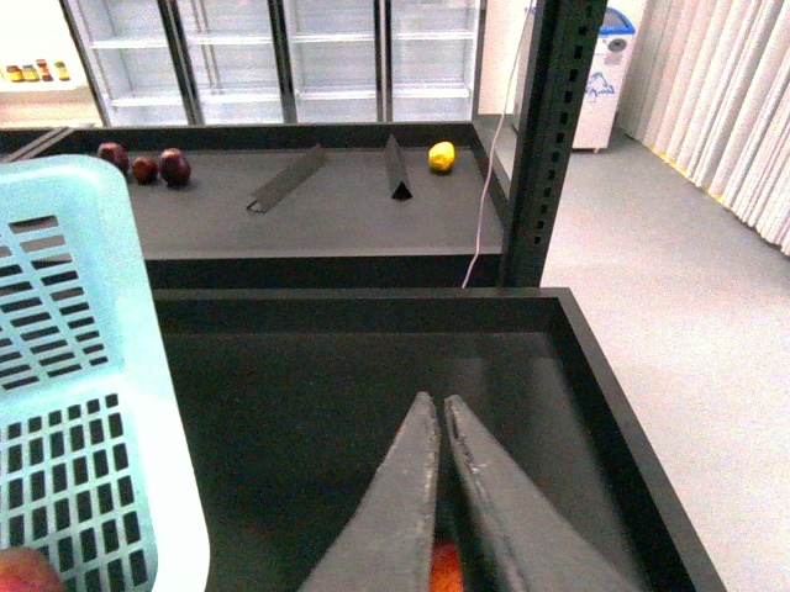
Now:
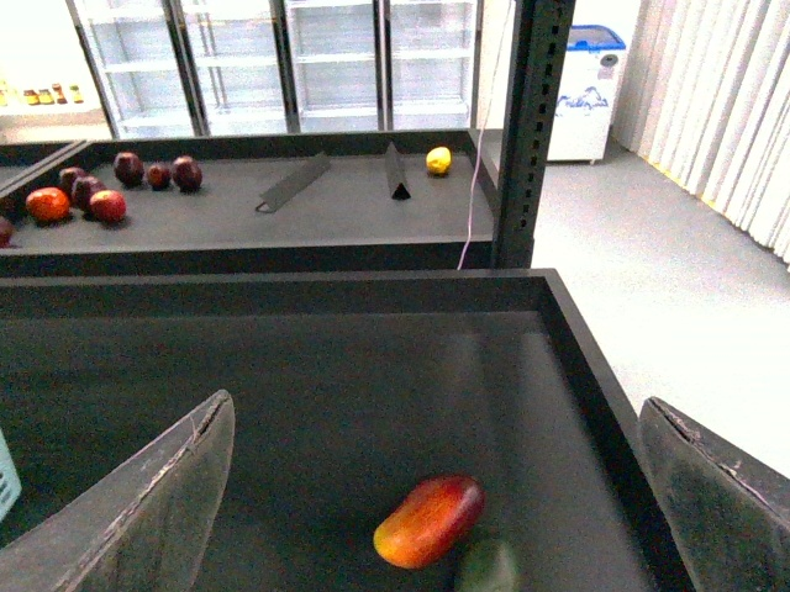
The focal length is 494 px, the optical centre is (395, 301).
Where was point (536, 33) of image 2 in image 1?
[560, 33]
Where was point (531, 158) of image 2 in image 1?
[549, 171]
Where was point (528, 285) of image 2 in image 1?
[540, 306]
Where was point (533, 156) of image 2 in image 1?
[552, 169]
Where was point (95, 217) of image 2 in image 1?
hidden
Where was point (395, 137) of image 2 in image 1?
[396, 129]
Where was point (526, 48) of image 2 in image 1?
[548, 50]
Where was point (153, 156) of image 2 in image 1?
[139, 145]
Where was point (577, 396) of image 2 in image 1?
[593, 436]
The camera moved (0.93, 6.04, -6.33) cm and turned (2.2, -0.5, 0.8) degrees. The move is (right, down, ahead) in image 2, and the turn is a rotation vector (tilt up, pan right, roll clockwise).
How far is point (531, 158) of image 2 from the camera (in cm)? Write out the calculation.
Match in image 1: (549, 171)
Lens distortion: small
Corrected for the turn = (549, 171) rotated by (-2.2, 0.5, -0.8) degrees = (551, 189)
Shift in y = 189 − 158 = 31 px
Pixels from centre = 189 − 301 = -112 px
Depth = (focal length × move down − pixels from centre × move ahead) / shift = (494 × 6.04 − (-112) × (-6.33)) / 31 = (2983.76 − 708.96) / 31 = 2274.8 / 31 = 73.4 cm
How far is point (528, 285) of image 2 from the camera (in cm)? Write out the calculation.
Match in image 1: (540, 306)
Lens distortion: small
Corrected for the turn = (540, 306) rotated by (-2.2, 0.5, -0.8) degrees = (545, 323)
Shift in y = 323 − 285 = 38 px
Pixels from centre = 323 − 301 = 22 px
Depth = (focal length × move down − pixels from centre × move ahead) / shift = (494 × 6.04 − 22 × (-6.33)) / 38 = (2983.76 − (-139.26)) / 38 = 3123.02 / 38 = 82.2 cm
